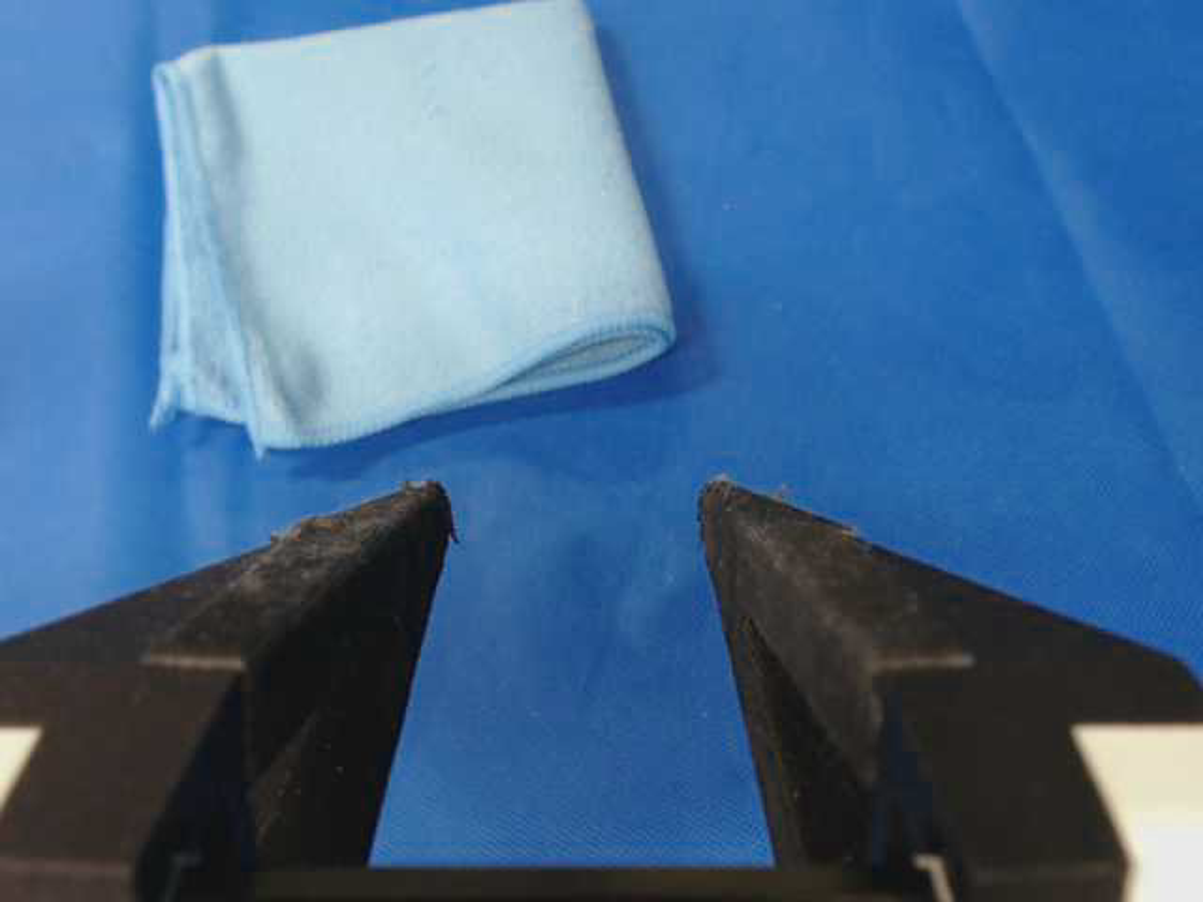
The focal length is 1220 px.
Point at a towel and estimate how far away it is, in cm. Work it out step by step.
Location: (406, 217)
Endpoints: (162, 261), (640, 192)
Span in the image = √((640 - 162)² + (261 - 192)²) = 483 px
True span ≈ 15.0 cm
Depth = focal length × true span / span in the image = 1220 × 15.0 / 483 = 37.9 cm
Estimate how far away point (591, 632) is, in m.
0.318
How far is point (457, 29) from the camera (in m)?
0.406
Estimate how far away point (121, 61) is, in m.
0.434
